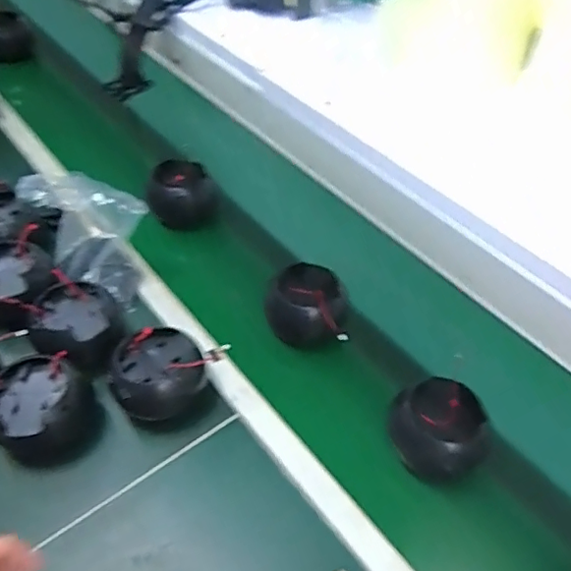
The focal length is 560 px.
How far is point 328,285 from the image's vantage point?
0.839 m

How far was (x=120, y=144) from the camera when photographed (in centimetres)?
153.8

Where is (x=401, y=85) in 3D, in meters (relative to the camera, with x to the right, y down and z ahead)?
(0.103, -0.178, 0.498)

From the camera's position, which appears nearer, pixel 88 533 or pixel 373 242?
pixel 88 533

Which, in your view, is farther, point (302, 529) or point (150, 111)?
point (150, 111)

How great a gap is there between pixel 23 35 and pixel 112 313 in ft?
3.661

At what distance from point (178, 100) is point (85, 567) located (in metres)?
0.990

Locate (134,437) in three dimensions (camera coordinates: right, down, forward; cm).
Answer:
(-20.8, 21.0, 76.9)

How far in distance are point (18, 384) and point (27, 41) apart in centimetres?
120.5

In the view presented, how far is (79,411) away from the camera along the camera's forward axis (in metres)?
0.797

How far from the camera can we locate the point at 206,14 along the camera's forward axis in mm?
530

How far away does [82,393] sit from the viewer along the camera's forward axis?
802mm

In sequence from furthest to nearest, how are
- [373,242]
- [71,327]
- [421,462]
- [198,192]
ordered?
1. [373,242]
2. [198,192]
3. [71,327]
4. [421,462]

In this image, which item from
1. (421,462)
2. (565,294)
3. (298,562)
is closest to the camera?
(565,294)

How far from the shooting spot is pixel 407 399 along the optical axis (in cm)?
72.3

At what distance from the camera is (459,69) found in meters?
0.462

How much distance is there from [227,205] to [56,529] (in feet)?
2.004

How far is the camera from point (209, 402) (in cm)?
78.5

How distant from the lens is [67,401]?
2.387 ft

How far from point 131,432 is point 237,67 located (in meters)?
0.521

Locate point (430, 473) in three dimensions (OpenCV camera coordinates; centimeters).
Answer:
(19.2, 24.8, 71.8)

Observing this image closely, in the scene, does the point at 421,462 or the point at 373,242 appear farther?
the point at 373,242

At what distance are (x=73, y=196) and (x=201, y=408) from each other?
393 mm
